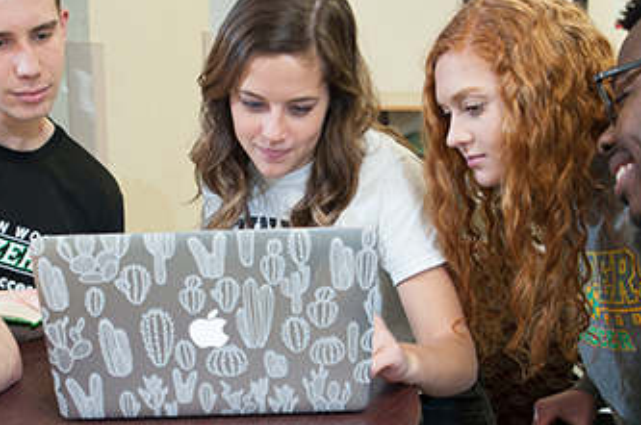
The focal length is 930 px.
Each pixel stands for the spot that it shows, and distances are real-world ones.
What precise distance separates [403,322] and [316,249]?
2.37 ft

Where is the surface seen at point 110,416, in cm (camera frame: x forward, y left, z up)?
(105, 25, -24)

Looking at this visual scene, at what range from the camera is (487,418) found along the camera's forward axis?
4.98 feet

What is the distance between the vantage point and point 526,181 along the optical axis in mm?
1522

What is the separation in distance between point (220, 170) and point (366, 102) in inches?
11.7

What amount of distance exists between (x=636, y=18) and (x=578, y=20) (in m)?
0.52

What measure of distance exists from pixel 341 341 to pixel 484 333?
0.70m

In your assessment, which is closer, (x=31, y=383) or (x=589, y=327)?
(x=31, y=383)

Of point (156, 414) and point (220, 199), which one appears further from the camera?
point (220, 199)

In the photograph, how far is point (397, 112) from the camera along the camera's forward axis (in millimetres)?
6374

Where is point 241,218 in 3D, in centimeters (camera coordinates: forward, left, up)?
(171, 15, -1)

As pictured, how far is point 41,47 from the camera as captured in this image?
194cm

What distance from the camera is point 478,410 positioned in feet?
5.00

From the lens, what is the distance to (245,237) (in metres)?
0.93

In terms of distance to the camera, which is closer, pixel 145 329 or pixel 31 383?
pixel 145 329

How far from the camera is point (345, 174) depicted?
1638 mm

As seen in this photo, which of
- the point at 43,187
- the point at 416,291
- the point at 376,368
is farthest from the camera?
the point at 43,187

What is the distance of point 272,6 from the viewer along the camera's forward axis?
1622 mm

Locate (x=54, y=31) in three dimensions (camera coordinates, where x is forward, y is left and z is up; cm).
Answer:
(200, 57, 39)

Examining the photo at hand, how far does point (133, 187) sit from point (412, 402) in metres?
2.21

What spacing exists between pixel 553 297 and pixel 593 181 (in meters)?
0.19

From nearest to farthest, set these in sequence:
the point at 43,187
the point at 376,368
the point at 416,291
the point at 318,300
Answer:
the point at 318,300, the point at 376,368, the point at 416,291, the point at 43,187

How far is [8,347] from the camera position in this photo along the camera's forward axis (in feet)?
3.96
